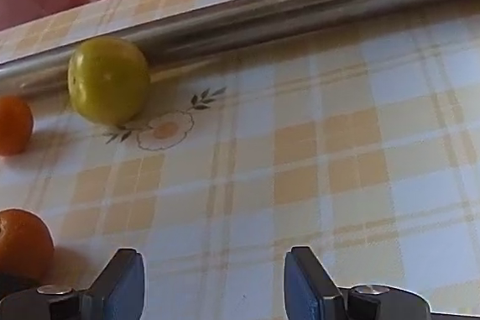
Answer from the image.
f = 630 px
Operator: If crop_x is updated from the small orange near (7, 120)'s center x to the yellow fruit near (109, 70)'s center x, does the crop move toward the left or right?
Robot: Right
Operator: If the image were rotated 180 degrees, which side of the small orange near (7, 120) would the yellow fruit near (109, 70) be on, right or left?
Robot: Left
